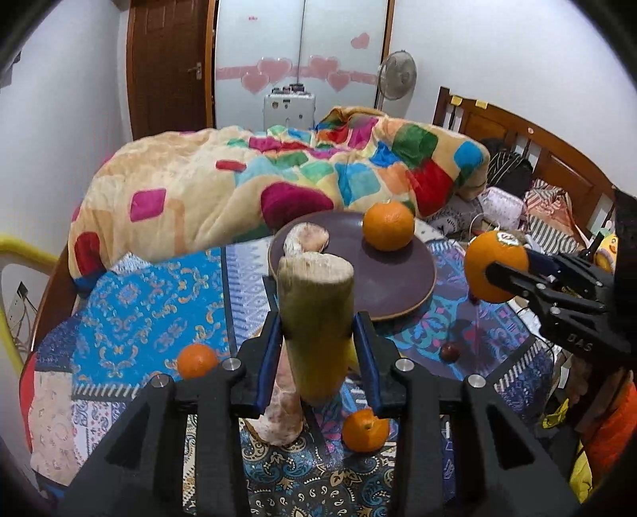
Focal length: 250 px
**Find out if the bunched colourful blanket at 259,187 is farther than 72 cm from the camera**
no

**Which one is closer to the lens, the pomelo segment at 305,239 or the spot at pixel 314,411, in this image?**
spot at pixel 314,411

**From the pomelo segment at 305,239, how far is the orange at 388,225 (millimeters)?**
99

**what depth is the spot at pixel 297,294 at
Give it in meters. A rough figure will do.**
0.09

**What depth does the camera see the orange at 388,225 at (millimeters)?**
275

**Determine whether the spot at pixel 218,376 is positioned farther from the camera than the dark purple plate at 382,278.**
no

